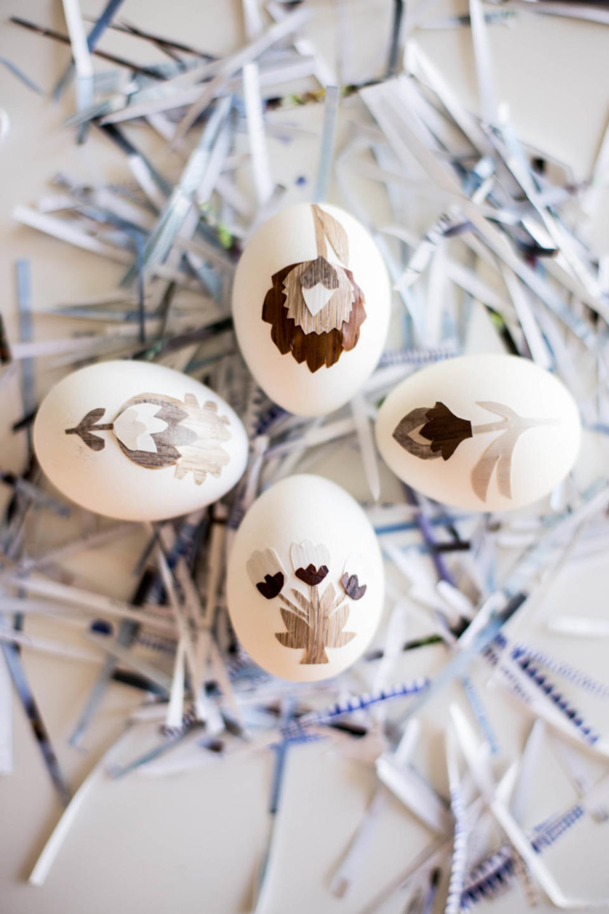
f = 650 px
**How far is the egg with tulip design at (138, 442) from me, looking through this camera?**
169 millimeters.

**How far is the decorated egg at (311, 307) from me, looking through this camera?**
165 millimeters.

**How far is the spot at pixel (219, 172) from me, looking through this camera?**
205 millimeters.

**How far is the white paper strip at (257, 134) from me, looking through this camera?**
201 millimeters.

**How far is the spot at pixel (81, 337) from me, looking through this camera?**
209 millimeters.

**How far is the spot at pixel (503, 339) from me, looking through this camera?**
210 millimeters.

